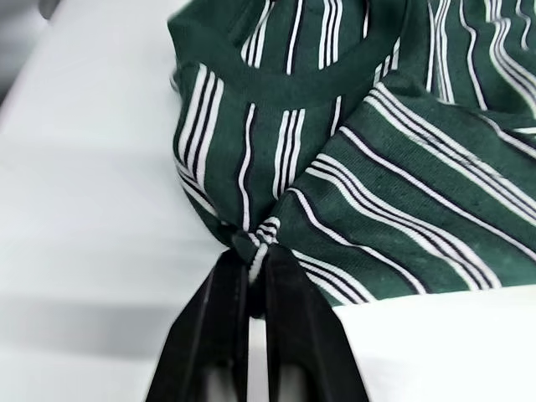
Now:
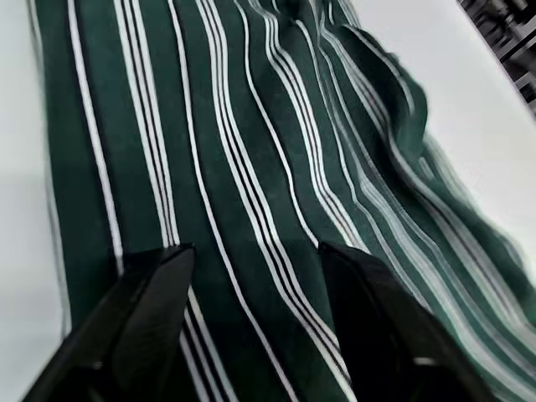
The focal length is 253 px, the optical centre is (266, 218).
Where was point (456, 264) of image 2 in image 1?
out of view
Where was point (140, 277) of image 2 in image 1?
on the gripper
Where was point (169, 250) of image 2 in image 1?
on the gripper
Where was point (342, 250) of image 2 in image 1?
on the gripper
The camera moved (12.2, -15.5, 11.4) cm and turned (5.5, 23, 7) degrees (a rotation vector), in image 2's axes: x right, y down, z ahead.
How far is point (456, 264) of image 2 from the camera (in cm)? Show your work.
In image 1: out of view, so can't triangulate
Depth by eye ~ 16.7 cm
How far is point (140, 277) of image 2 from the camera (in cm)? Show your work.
In image 1: it moves with the camera, so can't triangulate
Depth by eye ~ 6.7 cm
